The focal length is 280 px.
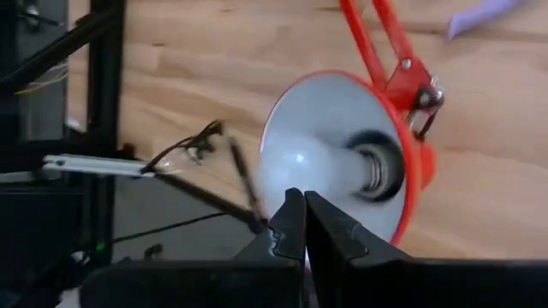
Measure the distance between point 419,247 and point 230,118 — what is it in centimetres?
26.2

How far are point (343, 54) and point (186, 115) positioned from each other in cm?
24.3

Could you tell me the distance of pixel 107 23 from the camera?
44.0 cm

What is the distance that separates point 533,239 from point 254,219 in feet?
0.89

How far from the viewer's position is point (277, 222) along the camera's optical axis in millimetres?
77

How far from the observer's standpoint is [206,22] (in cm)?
37.1

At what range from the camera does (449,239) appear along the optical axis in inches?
9.91

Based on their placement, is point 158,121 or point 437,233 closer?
point 437,233

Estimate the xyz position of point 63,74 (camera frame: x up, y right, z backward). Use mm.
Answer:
(168, -448, -574)

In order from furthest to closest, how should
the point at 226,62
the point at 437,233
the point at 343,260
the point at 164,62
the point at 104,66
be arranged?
the point at 104,66
the point at 164,62
the point at 226,62
the point at 437,233
the point at 343,260

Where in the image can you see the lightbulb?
(321,167)

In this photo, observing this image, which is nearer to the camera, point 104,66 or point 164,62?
point 164,62

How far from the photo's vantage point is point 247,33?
34.0 centimetres

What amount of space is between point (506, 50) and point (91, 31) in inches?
20.52

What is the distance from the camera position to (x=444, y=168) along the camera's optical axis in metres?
0.25

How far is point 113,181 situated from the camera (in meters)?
0.53

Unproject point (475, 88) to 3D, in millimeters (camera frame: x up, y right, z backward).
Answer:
(56, 164, -230)

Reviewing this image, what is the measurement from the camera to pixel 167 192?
453mm
